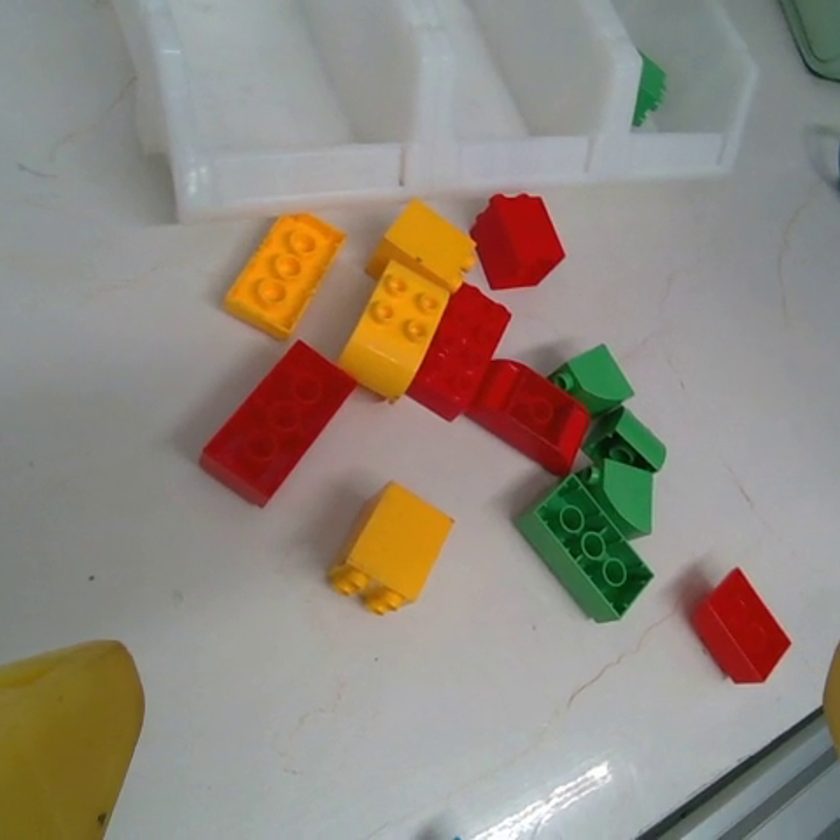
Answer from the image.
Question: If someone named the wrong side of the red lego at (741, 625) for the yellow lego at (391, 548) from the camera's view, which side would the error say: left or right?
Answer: right

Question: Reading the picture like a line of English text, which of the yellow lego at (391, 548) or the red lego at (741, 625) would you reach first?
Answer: the yellow lego

